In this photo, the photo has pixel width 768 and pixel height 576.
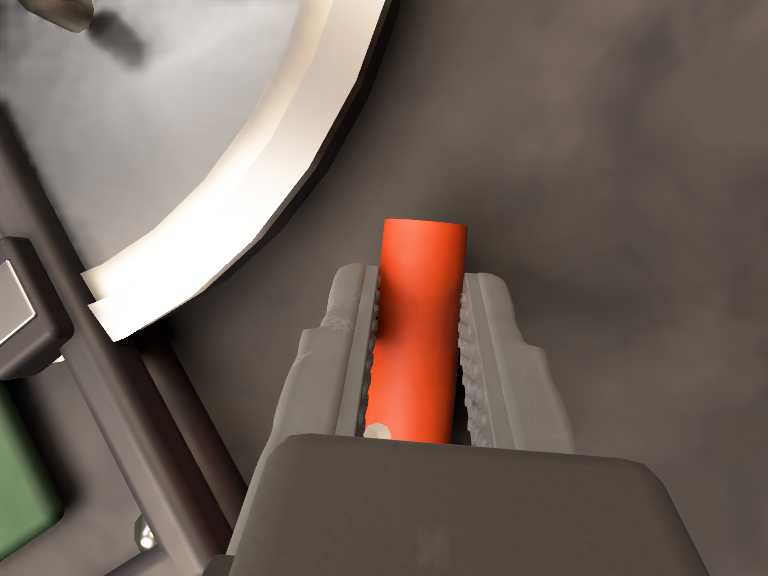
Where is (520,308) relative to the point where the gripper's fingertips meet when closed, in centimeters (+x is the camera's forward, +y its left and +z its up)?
(0.8, -2.9, -0.3)

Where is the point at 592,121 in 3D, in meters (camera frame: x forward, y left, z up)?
(0.170, -0.057, 0.045)

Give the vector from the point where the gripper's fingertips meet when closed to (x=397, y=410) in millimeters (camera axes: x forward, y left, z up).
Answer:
(-11, 6, -28)

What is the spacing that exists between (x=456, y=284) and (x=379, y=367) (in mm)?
29

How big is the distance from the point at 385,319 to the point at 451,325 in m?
0.017

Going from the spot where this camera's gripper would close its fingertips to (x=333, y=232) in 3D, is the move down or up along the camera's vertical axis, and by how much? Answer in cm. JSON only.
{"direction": "up", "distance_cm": 2.0}

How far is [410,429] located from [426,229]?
0.050 meters

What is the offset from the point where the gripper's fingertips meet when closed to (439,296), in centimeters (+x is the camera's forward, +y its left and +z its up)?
(-1.2, -0.4, 0.0)

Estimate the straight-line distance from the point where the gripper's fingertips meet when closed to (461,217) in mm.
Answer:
29

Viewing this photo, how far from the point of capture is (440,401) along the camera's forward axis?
0.159m

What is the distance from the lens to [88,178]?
0.196 m

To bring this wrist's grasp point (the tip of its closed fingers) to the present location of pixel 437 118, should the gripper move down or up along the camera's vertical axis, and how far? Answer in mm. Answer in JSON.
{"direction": "up", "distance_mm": 52}

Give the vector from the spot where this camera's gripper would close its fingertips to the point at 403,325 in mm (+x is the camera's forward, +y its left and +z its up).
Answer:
(-12, 5, -7)

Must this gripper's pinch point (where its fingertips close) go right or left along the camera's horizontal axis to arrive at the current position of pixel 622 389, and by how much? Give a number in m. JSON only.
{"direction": "right", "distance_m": 0.054}

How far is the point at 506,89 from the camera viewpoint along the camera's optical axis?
0.177 metres

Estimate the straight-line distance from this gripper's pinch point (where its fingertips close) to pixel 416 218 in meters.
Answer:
0.029

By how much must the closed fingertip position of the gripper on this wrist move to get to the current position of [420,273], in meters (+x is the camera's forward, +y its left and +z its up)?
(-0.013, 0.000, 0.006)

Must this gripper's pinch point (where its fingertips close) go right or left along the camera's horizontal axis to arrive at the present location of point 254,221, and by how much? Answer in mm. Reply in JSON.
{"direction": "left", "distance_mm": 45}

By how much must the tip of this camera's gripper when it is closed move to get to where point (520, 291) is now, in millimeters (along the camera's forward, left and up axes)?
(8, -29, 1)

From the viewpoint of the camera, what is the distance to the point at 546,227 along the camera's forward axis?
0.174 metres
